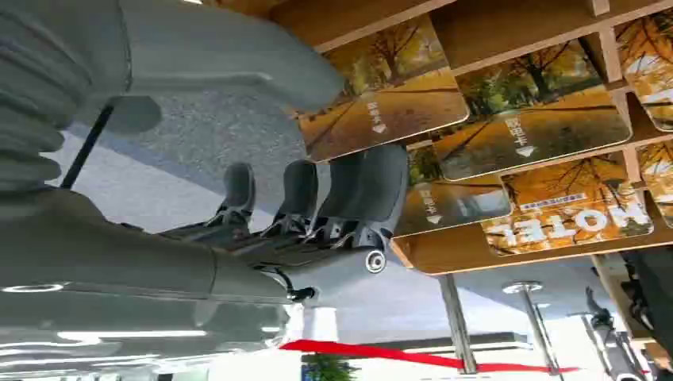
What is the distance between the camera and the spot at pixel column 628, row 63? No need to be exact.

0.12 m.

